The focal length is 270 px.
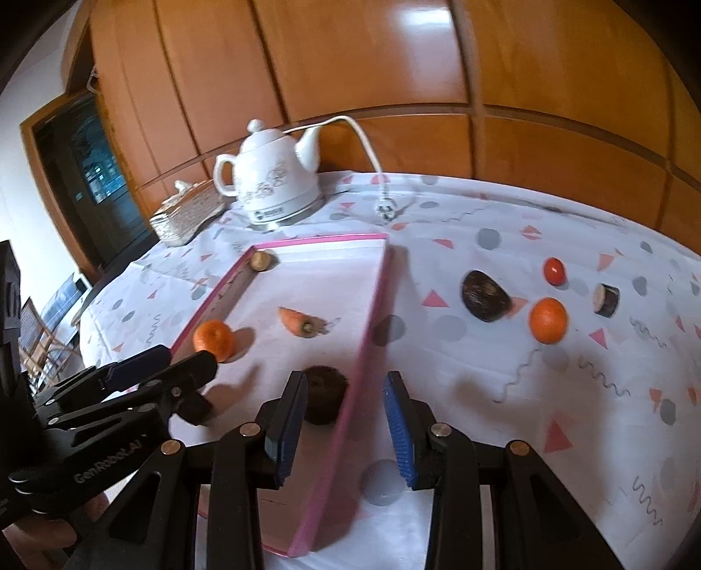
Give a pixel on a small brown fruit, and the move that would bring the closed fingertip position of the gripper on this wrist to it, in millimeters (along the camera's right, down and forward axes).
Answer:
(260, 261), offset (-109, -95, 206)

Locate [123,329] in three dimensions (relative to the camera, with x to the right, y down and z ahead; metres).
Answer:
(-0.380, 0.040, 0.350)

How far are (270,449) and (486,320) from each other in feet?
0.688

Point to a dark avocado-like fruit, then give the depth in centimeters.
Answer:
(484,296), 21.2 centimeters

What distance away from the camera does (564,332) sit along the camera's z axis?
17.3 centimetres

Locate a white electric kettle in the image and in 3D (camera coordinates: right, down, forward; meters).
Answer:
(278, 179), at (-0.106, -0.205, 0.397)

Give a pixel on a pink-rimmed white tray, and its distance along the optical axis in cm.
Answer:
(373, 302), 21.4 cm

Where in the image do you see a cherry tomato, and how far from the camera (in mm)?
(553,271), 226 mm

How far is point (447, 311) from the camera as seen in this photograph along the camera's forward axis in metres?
0.238

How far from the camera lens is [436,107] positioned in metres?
0.339

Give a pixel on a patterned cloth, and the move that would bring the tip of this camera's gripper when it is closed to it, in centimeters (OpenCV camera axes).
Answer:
(548, 395), offset (15.7, 3.2, 2.7)

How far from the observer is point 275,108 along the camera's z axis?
46.2 centimetres

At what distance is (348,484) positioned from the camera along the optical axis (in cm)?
14.5

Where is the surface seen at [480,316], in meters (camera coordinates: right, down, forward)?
(0.121, 0.009, 0.216)

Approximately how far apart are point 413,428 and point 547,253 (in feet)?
0.962

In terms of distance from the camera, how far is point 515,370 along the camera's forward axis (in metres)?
0.180

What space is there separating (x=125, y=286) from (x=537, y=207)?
843 millimetres

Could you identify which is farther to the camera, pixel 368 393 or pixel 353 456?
pixel 368 393

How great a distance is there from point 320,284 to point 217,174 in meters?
0.361

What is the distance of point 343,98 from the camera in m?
0.392

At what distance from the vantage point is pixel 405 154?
42.7cm

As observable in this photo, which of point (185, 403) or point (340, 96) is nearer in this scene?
point (185, 403)

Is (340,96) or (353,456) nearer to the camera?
(353,456)
